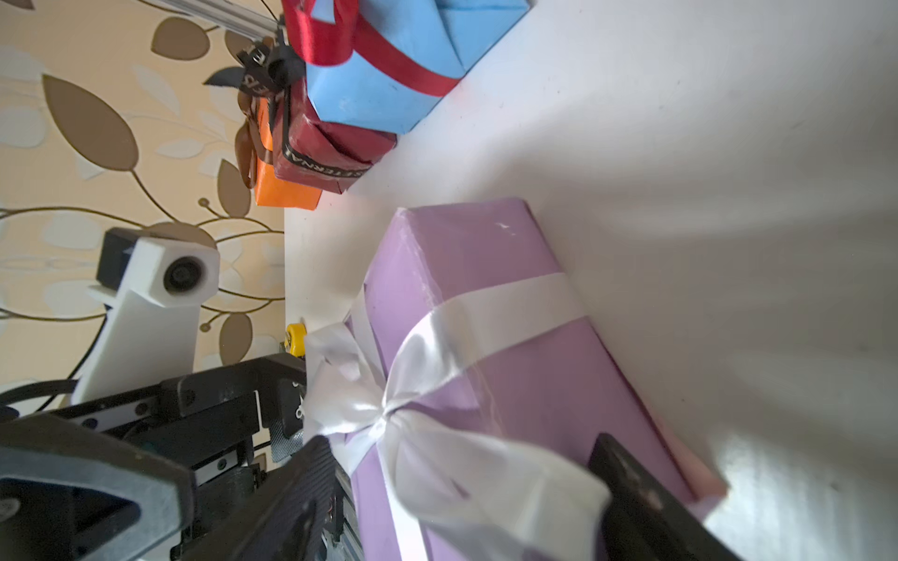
Q: In the wrist-mounted camera's picture, how far above or below the tool's aim does the red ribbon appear? Use cm. Format: JSON Use signs: + is up.
A: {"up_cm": 11.4}
Q: The red ribbon is on the left or the right of the end effector? Format: JSON
A: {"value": "left"}
Q: Fingertips to the light blue box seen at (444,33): how far? Use cm. Format: JSON
A: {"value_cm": 18.9}
Q: Tell me how much farther the gripper must advance to line up with the red ribbon. Use cm. Format: JSON
A: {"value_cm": 11.6}
